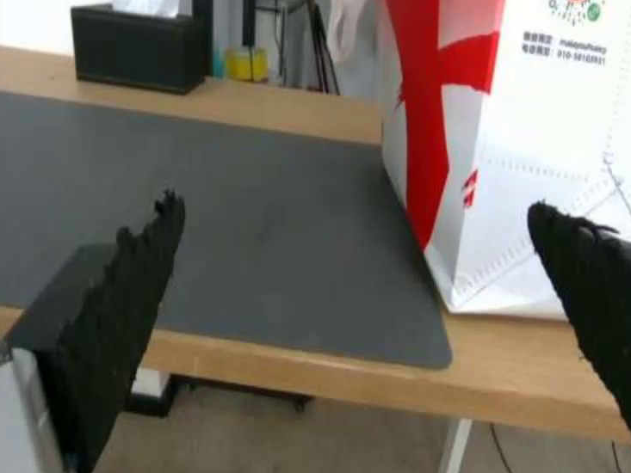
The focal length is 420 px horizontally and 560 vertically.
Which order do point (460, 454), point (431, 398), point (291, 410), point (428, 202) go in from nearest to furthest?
1. point (431, 398)
2. point (428, 202)
3. point (460, 454)
4. point (291, 410)

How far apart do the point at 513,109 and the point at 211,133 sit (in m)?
0.427

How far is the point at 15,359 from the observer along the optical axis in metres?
0.071

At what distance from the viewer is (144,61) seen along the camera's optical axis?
2.397 feet

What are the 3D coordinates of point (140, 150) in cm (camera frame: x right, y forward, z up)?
(-22.1, 53.0, 8.2)

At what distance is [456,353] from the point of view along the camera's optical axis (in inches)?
12.49

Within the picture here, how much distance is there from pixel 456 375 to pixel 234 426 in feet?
3.539

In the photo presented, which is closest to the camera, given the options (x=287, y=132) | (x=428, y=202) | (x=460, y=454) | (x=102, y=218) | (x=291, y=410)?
(x=428, y=202)

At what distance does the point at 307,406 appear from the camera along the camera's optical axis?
52.91 inches

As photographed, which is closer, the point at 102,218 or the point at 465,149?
the point at 465,149

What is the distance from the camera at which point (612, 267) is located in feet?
0.312

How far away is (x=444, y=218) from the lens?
1.090ft

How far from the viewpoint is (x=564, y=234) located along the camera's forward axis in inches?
4.38

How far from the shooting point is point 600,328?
10.0 centimetres

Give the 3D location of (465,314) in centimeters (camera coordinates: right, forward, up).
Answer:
(12.5, 35.0, -4.9)

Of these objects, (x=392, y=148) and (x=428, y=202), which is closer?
(x=428, y=202)

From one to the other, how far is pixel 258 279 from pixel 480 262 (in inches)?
7.10

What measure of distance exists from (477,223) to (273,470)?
101.4cm

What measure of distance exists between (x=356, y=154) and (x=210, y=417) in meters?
0.915

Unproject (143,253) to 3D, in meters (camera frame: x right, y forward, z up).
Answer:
(-0.042, 0.102, -0.003)

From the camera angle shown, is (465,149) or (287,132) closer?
(465,149)

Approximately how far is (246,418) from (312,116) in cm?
82.0

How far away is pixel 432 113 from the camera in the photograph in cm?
32.6
